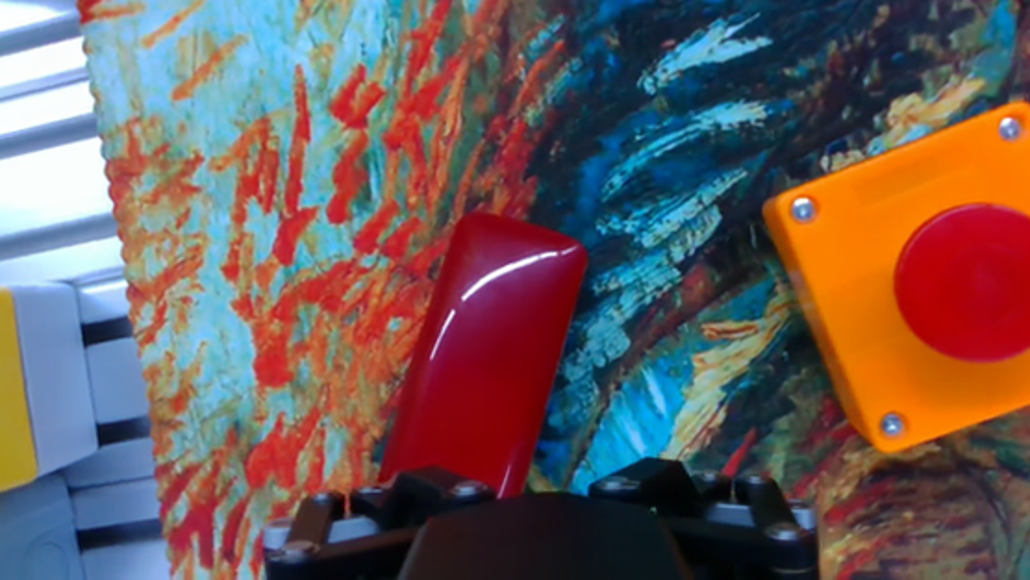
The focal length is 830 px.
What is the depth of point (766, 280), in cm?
29.8
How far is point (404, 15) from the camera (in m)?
0.31
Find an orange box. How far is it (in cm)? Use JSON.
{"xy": [856, 217], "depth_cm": 23.2}
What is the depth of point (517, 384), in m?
0.28
